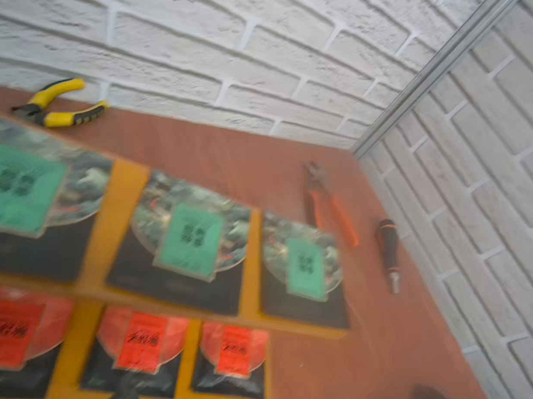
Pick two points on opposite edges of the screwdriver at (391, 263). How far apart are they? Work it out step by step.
Real size: about 14.3 cm
Edges: (384, 219), (397, 293)
Size in the image = sqrt((397 - 384)^2 + (293 - 219)^2) = 75 px
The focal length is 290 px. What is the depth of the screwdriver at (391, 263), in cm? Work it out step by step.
Distance = focal length * real size / size in the image = 290 * 14.3 / 75 = 55.3 cm
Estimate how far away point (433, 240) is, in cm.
65.9
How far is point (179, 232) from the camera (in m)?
0.200
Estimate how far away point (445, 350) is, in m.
0.544
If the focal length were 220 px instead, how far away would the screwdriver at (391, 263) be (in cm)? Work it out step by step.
Distance = focal length * real size / size in the image = 220 * 14.3 / 75 = 41.9 cm
